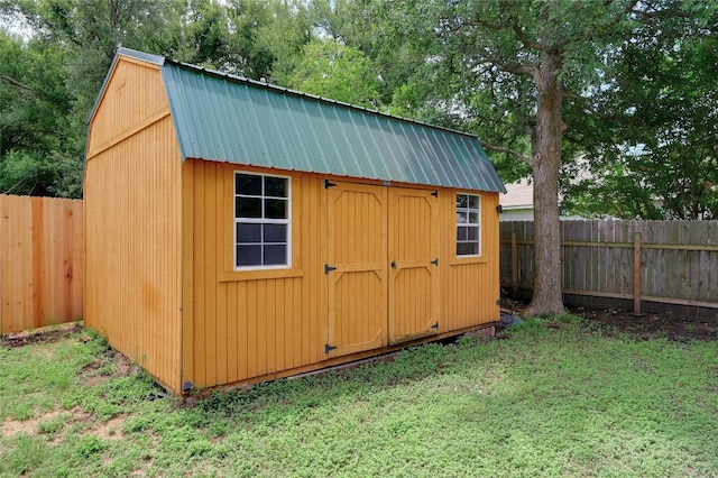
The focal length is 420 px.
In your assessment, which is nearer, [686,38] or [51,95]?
[686,38]

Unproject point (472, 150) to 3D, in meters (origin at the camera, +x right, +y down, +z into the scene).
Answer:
(1.84, -1.42, 6.73)

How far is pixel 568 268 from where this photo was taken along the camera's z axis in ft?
27.8

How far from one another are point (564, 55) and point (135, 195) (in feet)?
20.2

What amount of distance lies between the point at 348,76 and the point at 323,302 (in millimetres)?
8413

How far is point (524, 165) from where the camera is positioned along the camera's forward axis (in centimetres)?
1083

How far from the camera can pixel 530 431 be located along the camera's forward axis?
3.27 m

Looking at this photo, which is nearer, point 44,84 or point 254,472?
point 254,472

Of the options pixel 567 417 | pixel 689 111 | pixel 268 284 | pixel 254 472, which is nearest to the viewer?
pixel 254 472

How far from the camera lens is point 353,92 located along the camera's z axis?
456 inches

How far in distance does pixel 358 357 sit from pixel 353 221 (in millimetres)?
1620

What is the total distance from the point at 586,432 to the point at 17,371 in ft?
18.2

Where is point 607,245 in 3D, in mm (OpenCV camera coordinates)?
(4722, 117, 7934)

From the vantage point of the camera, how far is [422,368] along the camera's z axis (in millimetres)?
4820

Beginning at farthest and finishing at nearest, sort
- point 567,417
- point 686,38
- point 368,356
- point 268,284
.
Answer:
point 686,38 → point 368,356 → point 268,284 → point 567,417

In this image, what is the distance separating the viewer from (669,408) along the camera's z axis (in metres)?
3.70

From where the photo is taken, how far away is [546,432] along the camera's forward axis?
10.7ft

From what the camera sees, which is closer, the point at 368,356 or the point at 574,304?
the point at 368,356

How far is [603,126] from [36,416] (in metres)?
10.6

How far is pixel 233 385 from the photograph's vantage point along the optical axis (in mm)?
3980

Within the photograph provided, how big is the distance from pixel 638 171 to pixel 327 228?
325 inches

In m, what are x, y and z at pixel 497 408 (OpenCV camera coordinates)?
(1.23, 1.51, 3.71)

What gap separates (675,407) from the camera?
3723mm
